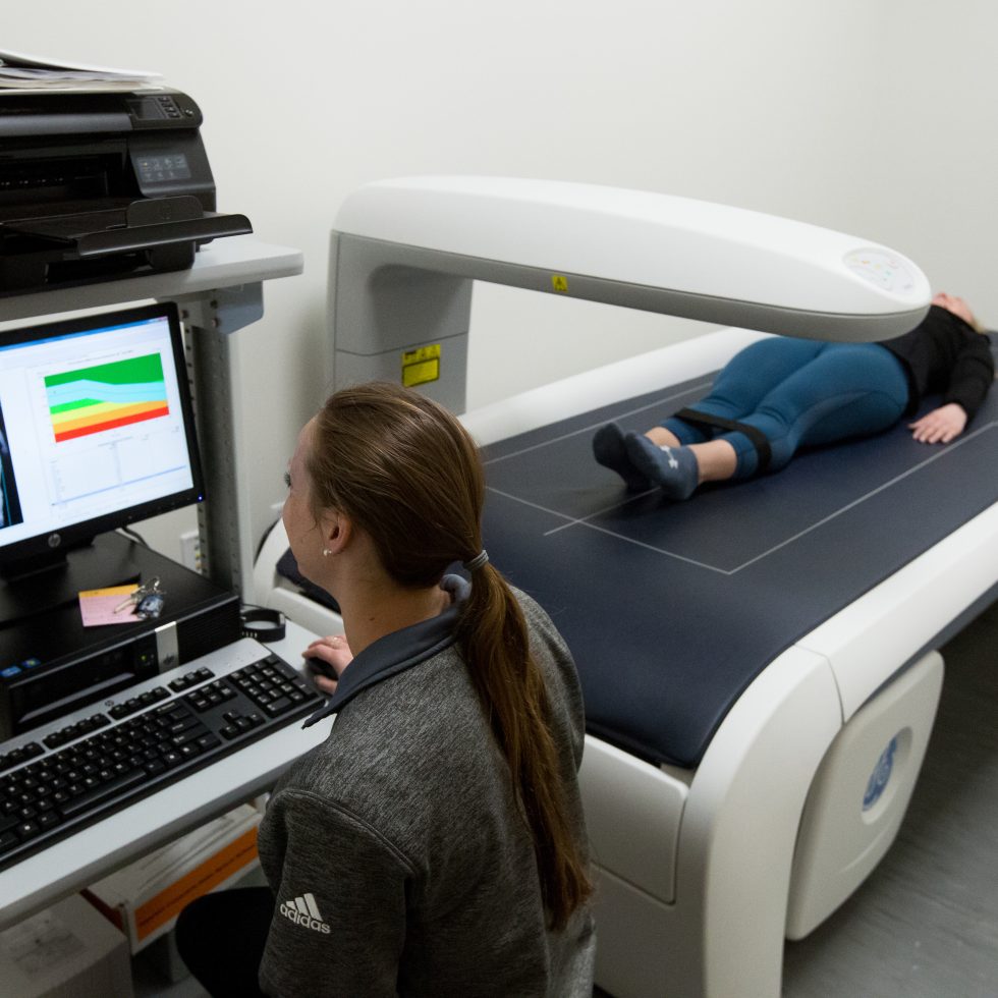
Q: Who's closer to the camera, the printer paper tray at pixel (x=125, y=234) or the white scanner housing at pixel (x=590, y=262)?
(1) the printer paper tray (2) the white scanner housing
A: 1
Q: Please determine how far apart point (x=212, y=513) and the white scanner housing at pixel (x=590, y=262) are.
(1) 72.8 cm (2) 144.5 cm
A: 1
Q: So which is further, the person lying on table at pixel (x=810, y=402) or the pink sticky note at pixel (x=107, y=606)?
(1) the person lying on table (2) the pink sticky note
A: 1
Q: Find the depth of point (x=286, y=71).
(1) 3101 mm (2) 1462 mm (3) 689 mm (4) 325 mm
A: 1
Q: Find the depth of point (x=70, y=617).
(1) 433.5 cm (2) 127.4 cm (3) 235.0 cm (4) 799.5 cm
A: 3
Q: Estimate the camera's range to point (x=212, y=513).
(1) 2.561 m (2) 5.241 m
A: 1
